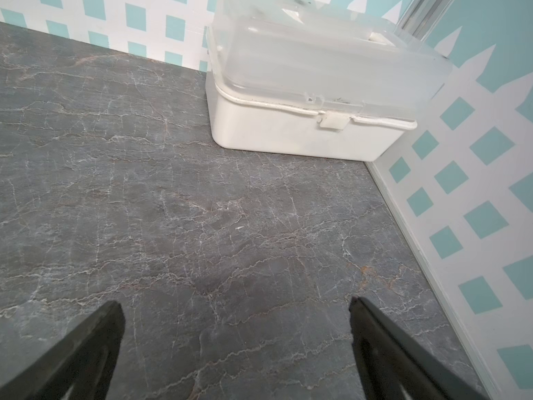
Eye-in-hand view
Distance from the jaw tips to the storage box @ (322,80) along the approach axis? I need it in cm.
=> Close to 19.5 centimetres.
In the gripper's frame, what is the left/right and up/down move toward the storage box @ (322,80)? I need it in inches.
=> The gripper should go 3.5 inches to the right and 2.9 inches up.
